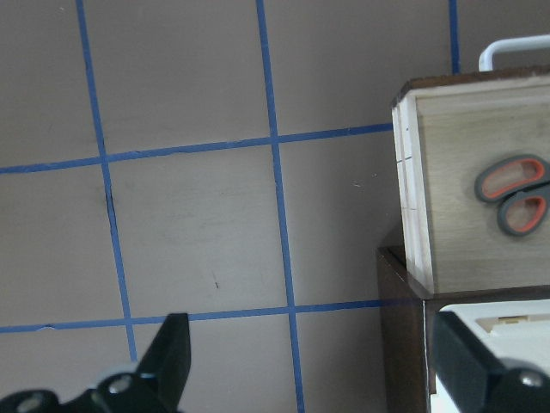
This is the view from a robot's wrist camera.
the surface at x=22, y=375 depth from viewpoint	0.591m.
the surface at x=208, y=75 z-depth	0.540m.
range to the surface at x=1, y=131	0.567m.
the surface at x=165, y=232 depth from viewpoint	0.560m.
the surface at x=64, y=258 camera depth	0.573m.
